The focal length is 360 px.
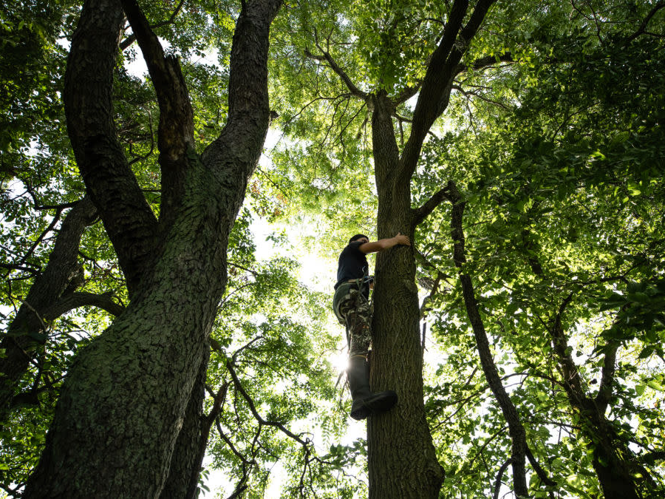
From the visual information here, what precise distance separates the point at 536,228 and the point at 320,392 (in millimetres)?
6391

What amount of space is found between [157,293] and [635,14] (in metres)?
6.10

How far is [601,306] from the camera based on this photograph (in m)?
1.63

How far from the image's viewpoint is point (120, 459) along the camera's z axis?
5.10 feet

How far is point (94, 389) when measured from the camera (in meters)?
1.68

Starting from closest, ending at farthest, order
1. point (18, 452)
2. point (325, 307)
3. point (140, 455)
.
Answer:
point (140, 455)
point (18, 452)
point (325, 307)

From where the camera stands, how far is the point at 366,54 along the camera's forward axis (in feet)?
15.3

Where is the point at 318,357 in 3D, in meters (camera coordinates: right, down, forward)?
(-0.28, 2.65, 8.82)

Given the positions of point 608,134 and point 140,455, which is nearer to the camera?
point 140,455

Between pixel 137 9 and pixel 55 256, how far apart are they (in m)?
5.07

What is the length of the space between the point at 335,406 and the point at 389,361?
5.83 metres

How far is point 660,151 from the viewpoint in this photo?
6.21 feet

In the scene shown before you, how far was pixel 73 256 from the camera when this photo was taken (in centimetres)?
630

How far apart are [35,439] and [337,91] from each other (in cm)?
890

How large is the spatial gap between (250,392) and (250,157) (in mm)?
6612

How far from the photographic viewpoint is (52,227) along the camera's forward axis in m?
7.01

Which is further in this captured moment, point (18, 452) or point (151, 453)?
point (18, 452)

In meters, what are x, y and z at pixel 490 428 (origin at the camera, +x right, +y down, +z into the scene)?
(1.87, 2.10, 4.01)

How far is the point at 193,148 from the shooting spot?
2.85 metres

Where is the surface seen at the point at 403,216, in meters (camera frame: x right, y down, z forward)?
(0.83, -0.38, 3.99)

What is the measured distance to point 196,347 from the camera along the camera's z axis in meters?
2.11

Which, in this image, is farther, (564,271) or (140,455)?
(564,271)

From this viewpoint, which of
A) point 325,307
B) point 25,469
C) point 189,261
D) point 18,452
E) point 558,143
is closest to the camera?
point 189,261
